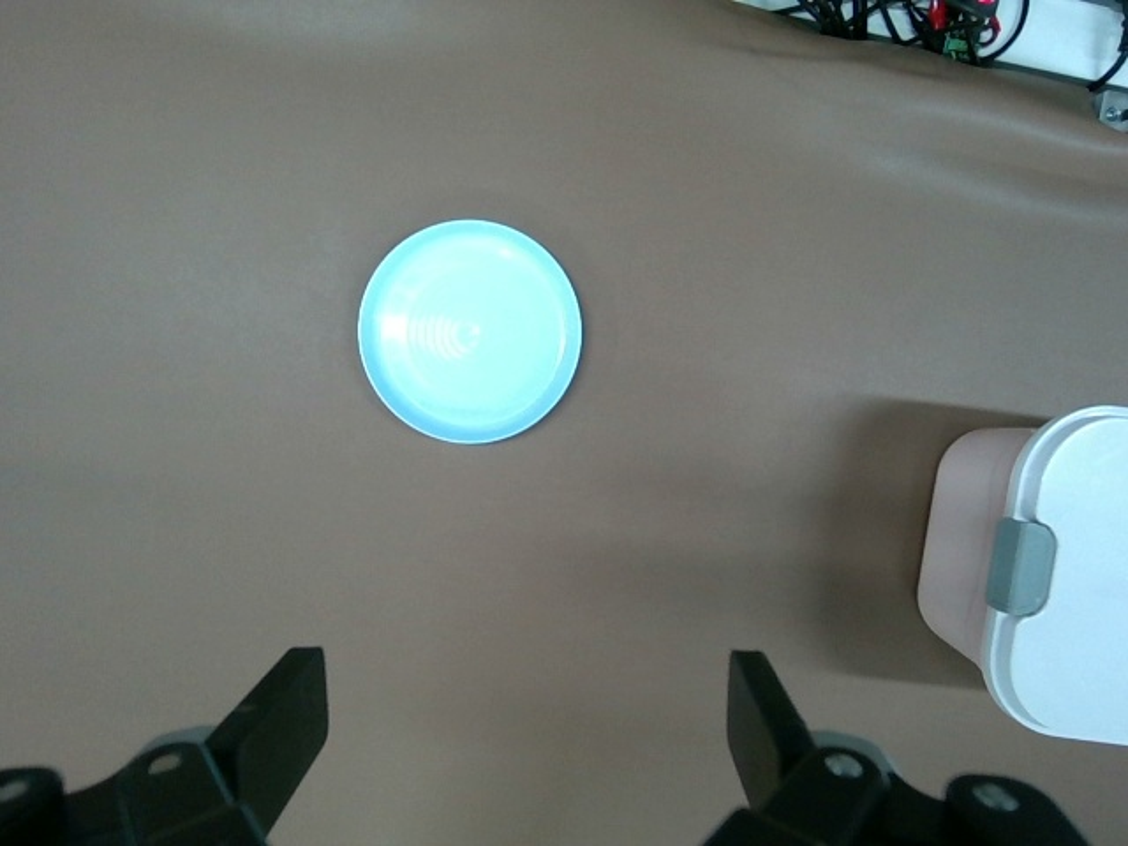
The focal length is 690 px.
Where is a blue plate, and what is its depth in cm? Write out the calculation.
Location: (467, 330)
Edge pixels: (358, 332), (580, 332)
Apparent span = 580 − 358 = 222 px
True span ≈ 18.4 cm
Distance from the camera = focal length × true span ÷ apparent span = 690 × 18.4 ÷ 222 = 57.2 cm
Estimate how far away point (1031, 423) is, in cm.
62.0
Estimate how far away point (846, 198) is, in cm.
59.8
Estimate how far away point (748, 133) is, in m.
0.589
